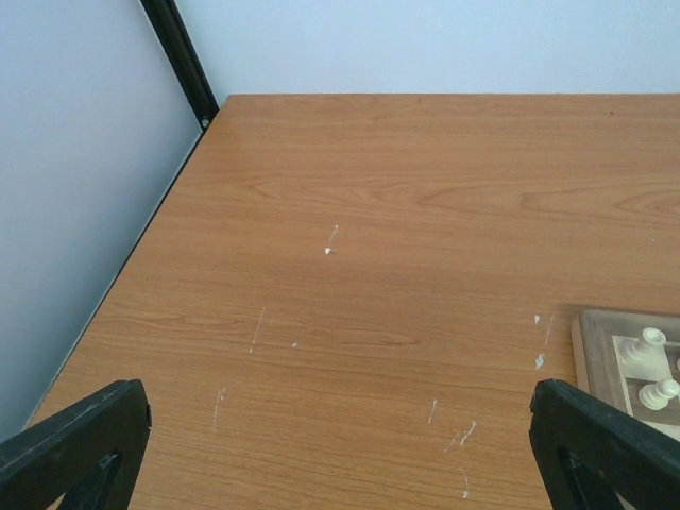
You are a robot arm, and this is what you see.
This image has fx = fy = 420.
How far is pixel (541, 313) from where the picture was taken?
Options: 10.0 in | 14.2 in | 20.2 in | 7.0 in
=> 14.2 in
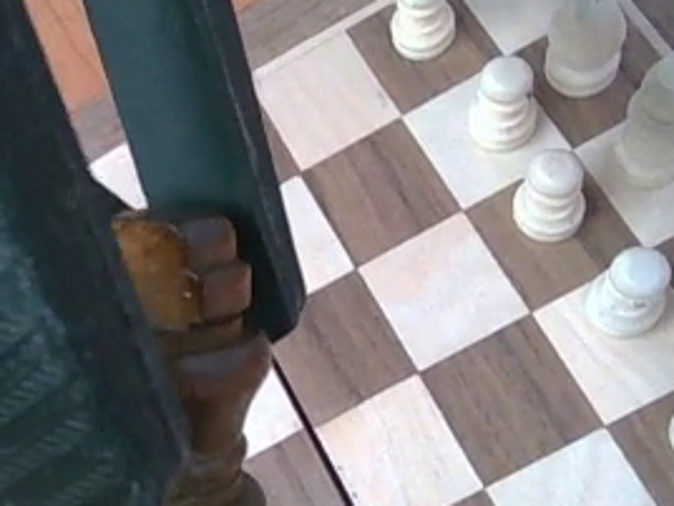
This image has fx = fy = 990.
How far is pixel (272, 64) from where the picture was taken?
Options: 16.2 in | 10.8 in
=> 10.8 in
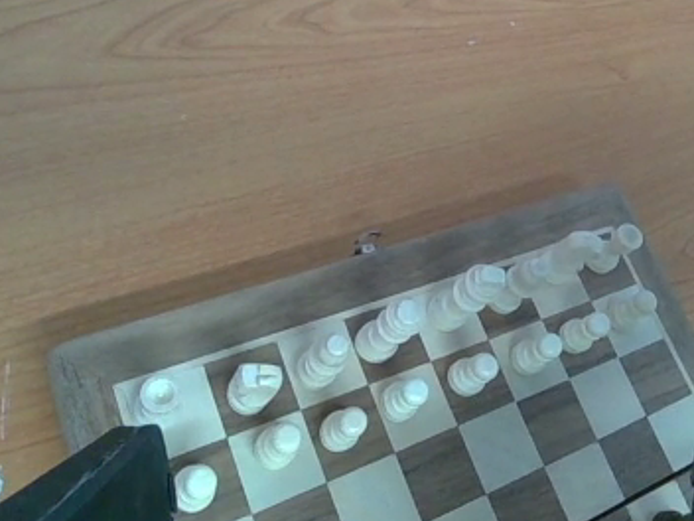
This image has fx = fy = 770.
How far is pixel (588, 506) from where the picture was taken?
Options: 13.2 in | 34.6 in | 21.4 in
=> 13.2 in
